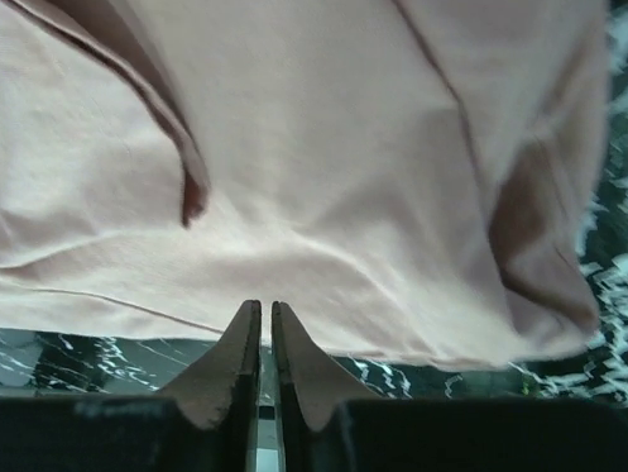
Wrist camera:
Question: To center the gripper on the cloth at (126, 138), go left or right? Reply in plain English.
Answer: To grasp the cloth at (126, 138), the jaws have to slide left.

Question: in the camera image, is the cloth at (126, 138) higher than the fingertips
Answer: Yes.

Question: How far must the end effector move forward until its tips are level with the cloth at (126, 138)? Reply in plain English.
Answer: Ignoring sideways offset, the cloth at (126, 138) is ahead of the fingertips along the approach axis by 36 mm.

